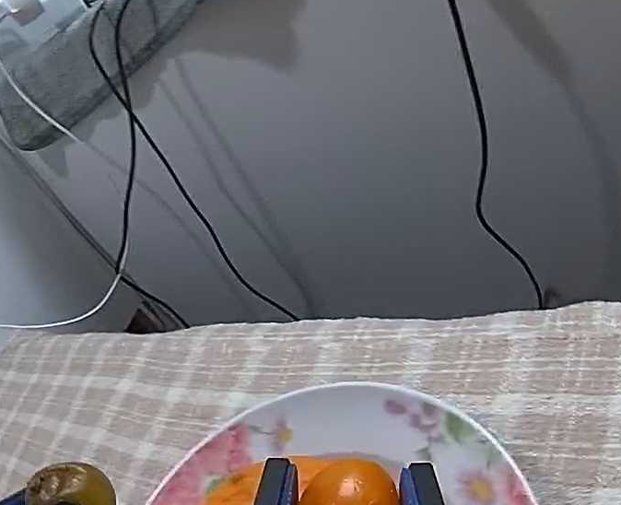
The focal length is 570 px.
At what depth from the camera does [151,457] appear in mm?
293

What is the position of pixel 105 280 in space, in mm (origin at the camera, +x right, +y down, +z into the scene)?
(-248, 29, 656)

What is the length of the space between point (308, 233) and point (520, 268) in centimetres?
18.2

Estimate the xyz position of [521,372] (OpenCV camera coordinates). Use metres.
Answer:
(0.087, 0.048, 0.219)

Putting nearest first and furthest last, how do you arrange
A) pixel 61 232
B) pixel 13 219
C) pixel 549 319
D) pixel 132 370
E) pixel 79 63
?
pixel 549 319
pixel 132 370
pixel 79 63
pixel 13 219
pixel 61 232

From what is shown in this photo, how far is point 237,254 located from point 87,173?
17.7 centimetres

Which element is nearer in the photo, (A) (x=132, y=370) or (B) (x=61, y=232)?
(A) (x=132, y=370)

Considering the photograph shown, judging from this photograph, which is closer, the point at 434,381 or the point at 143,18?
the point at 434,381

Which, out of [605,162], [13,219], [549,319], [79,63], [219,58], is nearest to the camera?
[549,319]

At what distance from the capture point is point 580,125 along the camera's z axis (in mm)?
318

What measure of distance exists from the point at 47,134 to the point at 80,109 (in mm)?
64

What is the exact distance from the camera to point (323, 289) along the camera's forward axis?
55.0 centimetres

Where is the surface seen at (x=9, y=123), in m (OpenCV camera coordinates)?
(-0.299, -0.138, 0.504)

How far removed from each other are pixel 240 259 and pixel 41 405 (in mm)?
242

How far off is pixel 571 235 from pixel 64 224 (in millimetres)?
527

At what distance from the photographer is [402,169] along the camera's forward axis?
0.402 metres

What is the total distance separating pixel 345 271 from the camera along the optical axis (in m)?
0.515

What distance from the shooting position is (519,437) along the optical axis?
198mm

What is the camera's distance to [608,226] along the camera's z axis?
362 mm

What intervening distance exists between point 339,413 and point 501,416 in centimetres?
6.5

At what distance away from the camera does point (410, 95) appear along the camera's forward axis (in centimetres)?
35.4

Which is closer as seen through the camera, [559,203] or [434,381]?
[434,381]

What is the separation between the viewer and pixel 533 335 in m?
0.228
